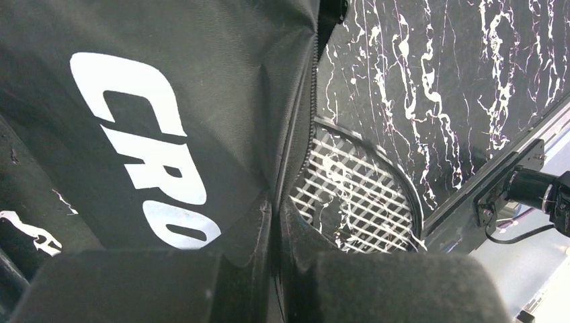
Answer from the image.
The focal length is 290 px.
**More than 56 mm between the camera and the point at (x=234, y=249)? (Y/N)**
Y

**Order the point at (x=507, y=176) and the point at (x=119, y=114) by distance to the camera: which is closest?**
point at (x=119, y=114)

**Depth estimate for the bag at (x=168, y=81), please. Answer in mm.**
216

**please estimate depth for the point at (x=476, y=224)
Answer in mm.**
518

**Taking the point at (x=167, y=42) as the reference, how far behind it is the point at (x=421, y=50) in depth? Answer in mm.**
135

